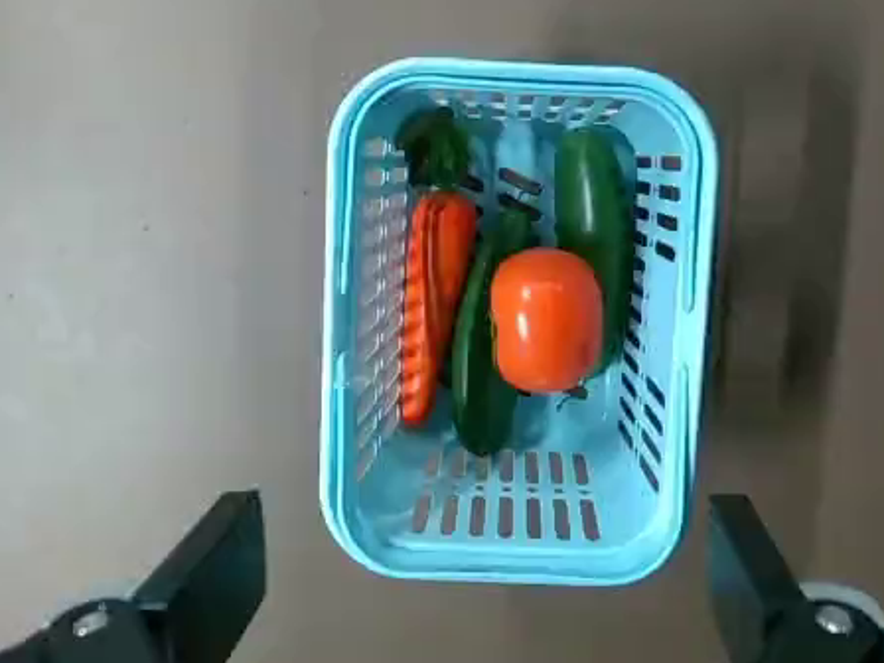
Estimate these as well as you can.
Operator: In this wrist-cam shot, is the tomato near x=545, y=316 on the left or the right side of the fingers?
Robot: right
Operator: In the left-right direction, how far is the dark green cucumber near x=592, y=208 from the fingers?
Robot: 0.046 m to the right
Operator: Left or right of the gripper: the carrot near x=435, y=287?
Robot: left
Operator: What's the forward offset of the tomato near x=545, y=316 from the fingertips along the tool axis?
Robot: 0.289 m
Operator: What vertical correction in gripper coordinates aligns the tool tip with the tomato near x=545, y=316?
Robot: 0.027 m down
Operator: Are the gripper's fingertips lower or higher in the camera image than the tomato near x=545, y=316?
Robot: lower
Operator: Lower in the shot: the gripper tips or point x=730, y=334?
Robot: the gripper tips
